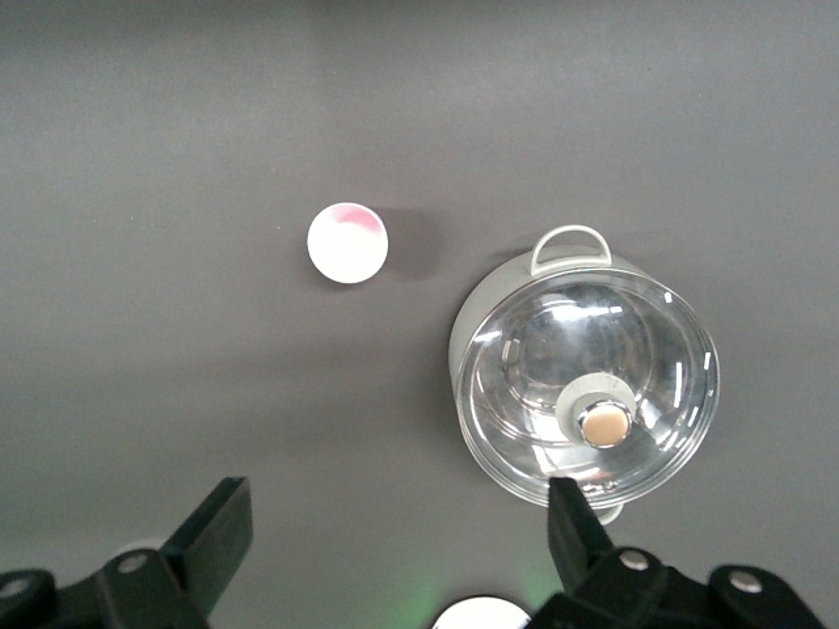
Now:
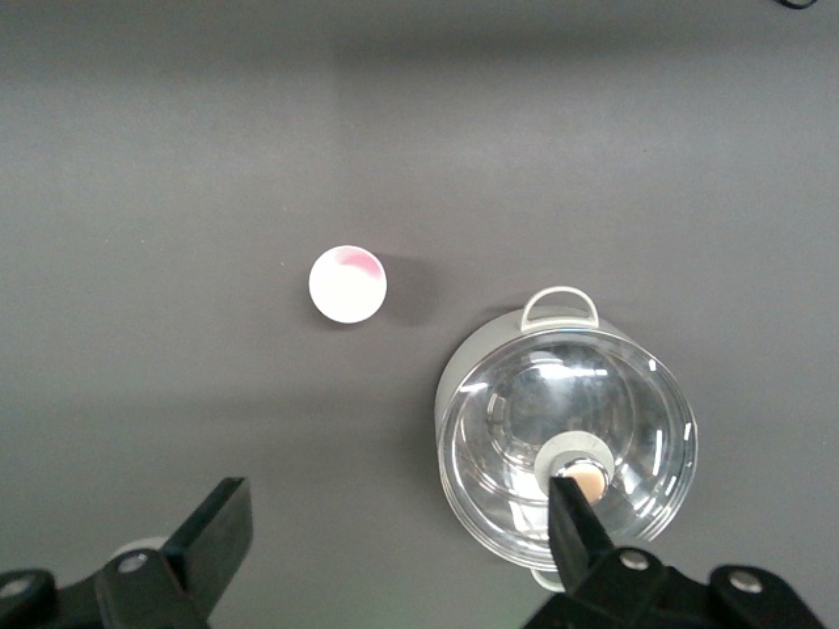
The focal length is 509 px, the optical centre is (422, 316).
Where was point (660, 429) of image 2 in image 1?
[679, 362]
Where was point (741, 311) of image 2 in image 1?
[758, 232]
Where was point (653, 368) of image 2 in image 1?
[670, 301]
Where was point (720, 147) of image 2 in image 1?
[732, 56]
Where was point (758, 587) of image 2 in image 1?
on the gripper
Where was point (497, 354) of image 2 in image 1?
[508, 302]
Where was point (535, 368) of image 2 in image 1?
[548, 311]
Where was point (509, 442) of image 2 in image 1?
[527, 387]
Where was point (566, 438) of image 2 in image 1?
[586, 380]
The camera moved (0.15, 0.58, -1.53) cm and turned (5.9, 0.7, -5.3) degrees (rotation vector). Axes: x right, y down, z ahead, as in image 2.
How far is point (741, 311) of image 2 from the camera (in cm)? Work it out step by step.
Match in image 1: (758, 232)
Lens distortion: small
With the camera's turn undone = (758, 232) rotated by (-5.9, -0.7, 5.3) degrees = (750, 316)
Disparity in x = 750 − 741 = 9 px, too small to triangulate
Depth by eye ≈ 57.9 cm
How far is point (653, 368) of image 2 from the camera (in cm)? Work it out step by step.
Match in image 1: (670, 301)
Lens distortion: small
With the camera's turn undone = (670, 301) rotated by (-5.9, -0.7, 5.3) degrees = (661, 376)
Disparity in x = 661 − 653 = 8 px, too small to triangulate
Depth by eye ≈ 46.9 cm
